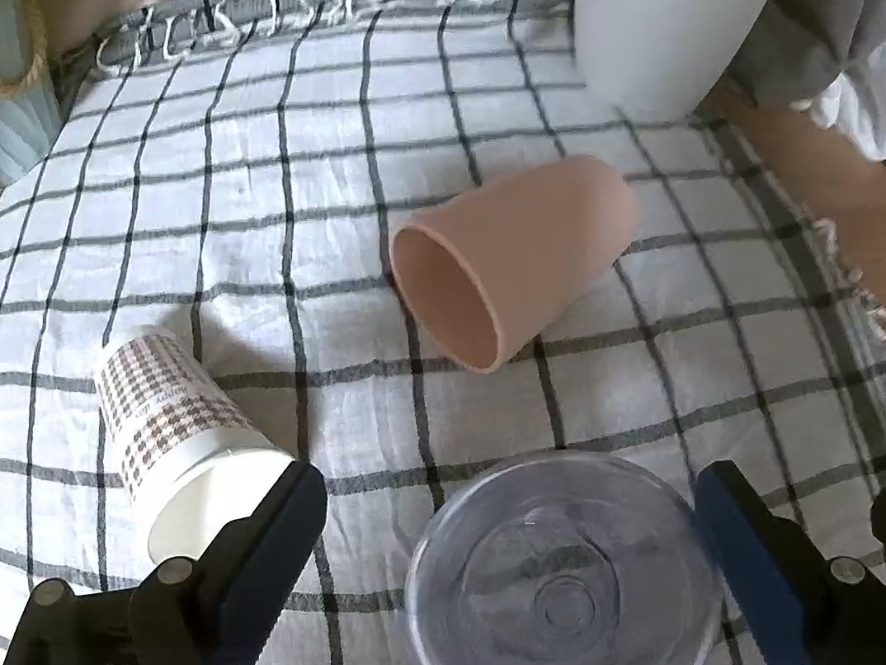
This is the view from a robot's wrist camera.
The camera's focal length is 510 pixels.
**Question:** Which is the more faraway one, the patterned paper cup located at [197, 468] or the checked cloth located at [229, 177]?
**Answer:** The checked cloth

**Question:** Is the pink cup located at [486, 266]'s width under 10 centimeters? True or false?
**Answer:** True

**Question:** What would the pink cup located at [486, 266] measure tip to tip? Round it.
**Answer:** About 12 centimeters

